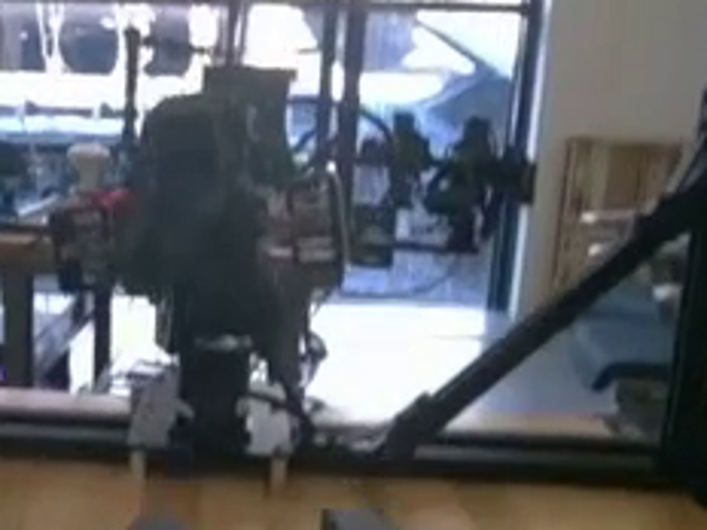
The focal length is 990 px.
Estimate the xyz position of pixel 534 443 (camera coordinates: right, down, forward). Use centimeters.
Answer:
(14.0, 14.4, 81.5)

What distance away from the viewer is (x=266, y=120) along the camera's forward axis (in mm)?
656

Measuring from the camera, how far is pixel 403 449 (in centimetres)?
76.0

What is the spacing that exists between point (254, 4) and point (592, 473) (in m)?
3.90

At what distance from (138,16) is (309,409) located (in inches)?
152.24

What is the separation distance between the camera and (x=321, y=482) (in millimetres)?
734

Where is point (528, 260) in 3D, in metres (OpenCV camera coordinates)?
(0.774, -0.008, 4.779)

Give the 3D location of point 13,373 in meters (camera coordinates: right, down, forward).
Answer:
(-0.762, 0.240, 2.117)

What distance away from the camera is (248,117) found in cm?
64.0

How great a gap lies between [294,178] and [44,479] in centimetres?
29.2

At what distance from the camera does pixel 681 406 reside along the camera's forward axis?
77.9 centimetres

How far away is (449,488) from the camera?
0.74 m

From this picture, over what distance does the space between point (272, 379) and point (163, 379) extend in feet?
0.28

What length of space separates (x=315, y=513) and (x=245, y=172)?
240mm

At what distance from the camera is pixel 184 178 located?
58.1 cm

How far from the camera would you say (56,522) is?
61.6 cm

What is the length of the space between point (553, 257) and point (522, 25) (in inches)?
41.08

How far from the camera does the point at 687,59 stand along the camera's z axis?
15.668ft
